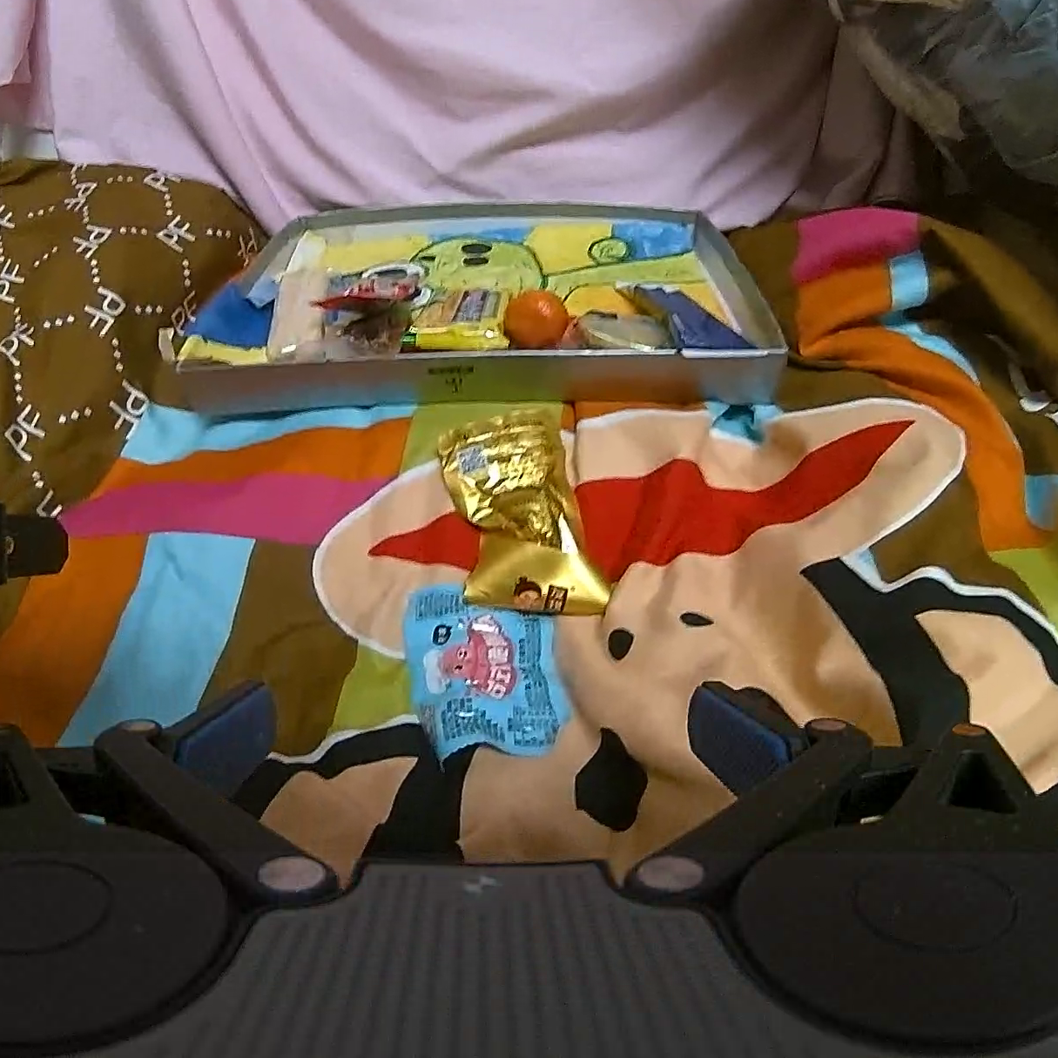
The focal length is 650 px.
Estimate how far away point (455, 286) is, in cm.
44.5
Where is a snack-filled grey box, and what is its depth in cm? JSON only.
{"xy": [469, 238], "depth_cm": 50.0}
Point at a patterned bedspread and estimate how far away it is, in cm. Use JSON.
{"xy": [905, 549], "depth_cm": 20.4}
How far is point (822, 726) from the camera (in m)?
0.086
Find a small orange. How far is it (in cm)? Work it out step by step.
Position in the image: (537, 317)
Opposite edges: (503, 319), (569, 319)
Apparent size = 569 − 503 = 66 px
Real size ≈ 3.7 cm
Distance from the camera = focal length × real size ÷ apparent size = 650 × 3.7 ÷ 66 = 36.4 cm
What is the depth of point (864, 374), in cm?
29.7
